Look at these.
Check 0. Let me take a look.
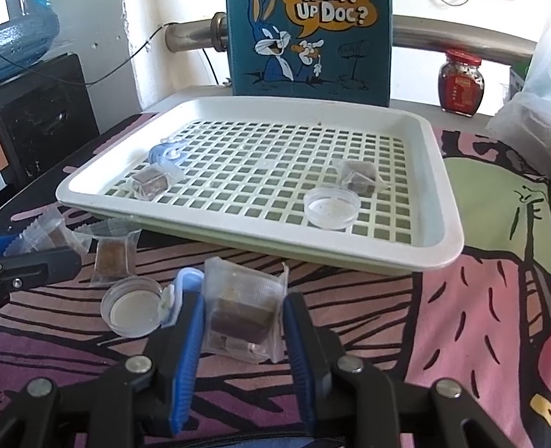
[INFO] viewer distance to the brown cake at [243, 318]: 4.6 inches
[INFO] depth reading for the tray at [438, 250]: 6.8 inches
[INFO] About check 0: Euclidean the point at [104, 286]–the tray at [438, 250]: 8.5 inches
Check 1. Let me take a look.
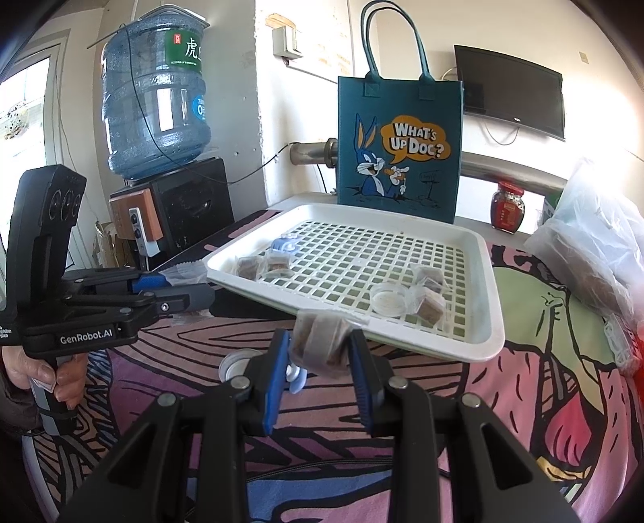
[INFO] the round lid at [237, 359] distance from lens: 7.4 inches
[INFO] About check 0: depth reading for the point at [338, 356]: 3.4 inches
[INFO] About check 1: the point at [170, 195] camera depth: 16.0 inches
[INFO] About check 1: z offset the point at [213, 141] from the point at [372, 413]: 19.2 inches
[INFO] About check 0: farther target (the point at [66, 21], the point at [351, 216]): The point at [66, 21]
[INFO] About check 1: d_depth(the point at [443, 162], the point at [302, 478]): 11.2 inches
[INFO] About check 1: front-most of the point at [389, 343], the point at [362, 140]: The point at [389, 343]
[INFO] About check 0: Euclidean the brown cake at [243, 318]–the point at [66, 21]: 26.3 inches
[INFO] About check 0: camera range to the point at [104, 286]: 8.1 inches
